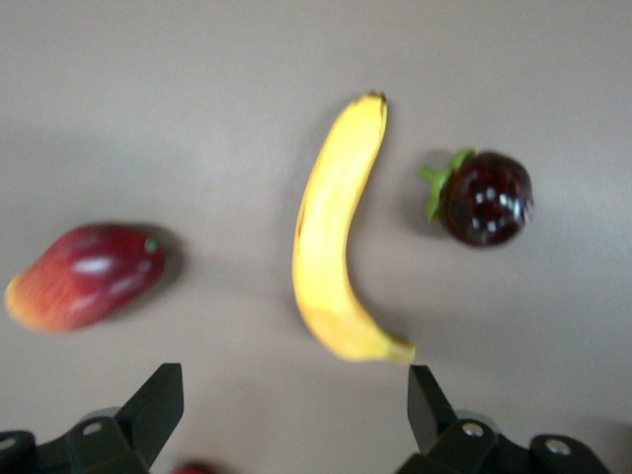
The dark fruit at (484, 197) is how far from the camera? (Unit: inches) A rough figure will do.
9 inches
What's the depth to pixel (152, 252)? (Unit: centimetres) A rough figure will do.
27 centimetres
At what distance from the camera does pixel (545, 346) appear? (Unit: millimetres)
285 millimetres
